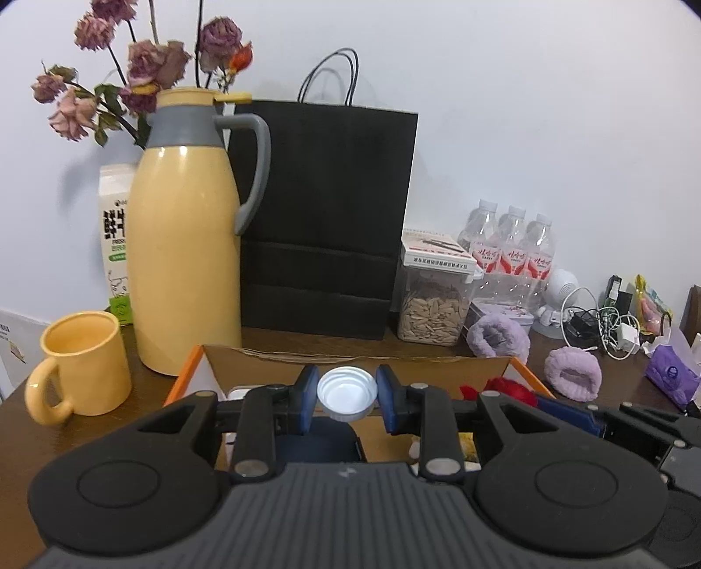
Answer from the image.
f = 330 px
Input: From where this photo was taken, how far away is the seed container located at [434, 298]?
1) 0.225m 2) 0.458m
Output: 2) 0.458m
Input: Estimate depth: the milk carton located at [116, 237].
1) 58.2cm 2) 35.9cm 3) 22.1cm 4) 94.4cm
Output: 2) 35.9cm
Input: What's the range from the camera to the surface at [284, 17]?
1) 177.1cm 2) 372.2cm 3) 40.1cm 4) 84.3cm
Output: 3) 40.1cm
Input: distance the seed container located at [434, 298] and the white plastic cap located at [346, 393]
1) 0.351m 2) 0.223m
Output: 1) 0.351m
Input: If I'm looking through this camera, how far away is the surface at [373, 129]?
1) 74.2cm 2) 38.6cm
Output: 2) 38.6cm
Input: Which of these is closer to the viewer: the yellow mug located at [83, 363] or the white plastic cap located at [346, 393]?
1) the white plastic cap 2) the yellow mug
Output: 1) the white plastic cap
